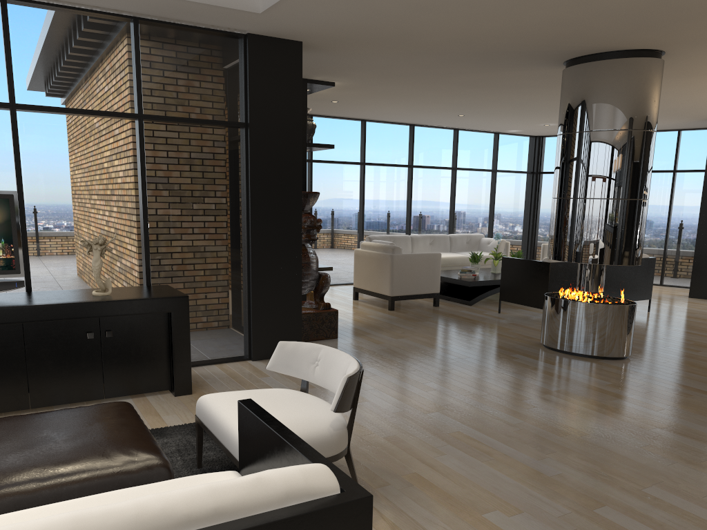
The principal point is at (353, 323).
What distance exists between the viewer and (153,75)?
471cm

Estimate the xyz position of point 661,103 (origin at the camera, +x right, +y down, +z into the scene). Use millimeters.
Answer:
(4021, -2865, 7951)

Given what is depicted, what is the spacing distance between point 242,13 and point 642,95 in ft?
11.2

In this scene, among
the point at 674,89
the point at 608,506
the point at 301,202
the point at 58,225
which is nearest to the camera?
the point at 608,506

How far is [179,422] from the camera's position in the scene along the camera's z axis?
3.94m

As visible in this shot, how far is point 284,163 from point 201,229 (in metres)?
0.91

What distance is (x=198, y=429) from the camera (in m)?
3.19

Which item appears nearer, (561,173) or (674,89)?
(561,173)

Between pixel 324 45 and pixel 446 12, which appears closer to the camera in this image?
pixel 446 12

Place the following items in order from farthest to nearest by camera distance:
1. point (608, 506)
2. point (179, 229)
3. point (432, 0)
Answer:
1. point (179, 229)
2. point (432, 0)
3. point (608, 506)

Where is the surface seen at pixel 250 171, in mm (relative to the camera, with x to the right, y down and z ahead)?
(-868, -1278, 5124)

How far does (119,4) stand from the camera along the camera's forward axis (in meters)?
4.24

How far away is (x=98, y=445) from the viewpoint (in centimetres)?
238

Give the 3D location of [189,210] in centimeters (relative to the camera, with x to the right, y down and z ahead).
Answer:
(-135, -93, 503)

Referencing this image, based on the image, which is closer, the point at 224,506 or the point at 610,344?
the point at 224,506

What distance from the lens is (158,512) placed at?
1.27 m

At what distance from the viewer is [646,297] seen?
8.27 metres

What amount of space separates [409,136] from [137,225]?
22.4 feet

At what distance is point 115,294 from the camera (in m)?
4.35

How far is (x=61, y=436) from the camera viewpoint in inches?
96.2

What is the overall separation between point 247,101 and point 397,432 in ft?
9.90

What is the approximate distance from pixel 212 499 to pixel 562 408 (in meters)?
3.53

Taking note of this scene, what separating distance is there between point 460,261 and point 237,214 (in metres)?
5.93
